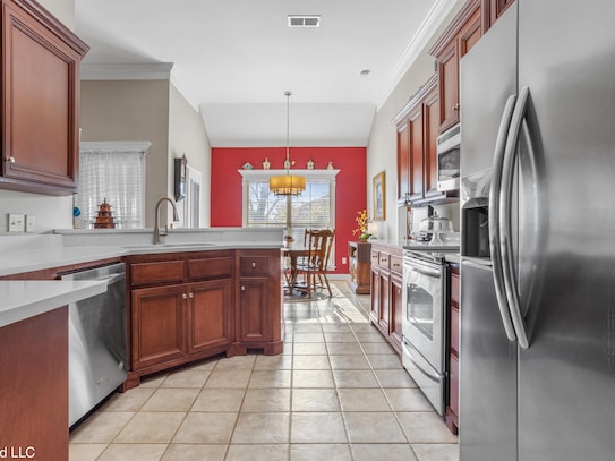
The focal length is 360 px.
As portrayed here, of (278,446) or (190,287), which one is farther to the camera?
(190,287)

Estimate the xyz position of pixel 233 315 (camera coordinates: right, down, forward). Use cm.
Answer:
(-60, 70, 291)

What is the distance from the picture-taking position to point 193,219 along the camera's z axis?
609 centimetres

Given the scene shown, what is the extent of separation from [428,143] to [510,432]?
98.0 inches

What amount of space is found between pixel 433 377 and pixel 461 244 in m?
1.08

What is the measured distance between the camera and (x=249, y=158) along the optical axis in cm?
755

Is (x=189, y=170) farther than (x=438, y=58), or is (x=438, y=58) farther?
(x=189, y=170)

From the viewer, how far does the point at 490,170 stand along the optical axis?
3.64 ft

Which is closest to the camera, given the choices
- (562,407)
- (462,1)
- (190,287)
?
(562,407)

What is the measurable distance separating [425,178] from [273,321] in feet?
5.88

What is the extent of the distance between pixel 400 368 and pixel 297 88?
4.57 metres

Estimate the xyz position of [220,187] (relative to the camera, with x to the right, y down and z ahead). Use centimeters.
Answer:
(-184, -91, 749)

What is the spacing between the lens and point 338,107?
669cm

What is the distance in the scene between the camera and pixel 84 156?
480 centimetres

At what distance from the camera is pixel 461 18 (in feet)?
7.04

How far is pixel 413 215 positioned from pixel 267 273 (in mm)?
2026

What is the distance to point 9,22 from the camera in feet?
6.05

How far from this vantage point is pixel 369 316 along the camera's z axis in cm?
419

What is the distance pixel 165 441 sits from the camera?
1779mm

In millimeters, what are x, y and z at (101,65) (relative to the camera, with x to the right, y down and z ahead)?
(-2683, -2150, 4594)

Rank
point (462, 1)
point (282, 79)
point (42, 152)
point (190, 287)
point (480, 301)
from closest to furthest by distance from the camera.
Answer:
point (480, 301), point (42, 152), point (190, 287), point (462, 1), point (282, 79)

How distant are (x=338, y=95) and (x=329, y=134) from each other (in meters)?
1.26
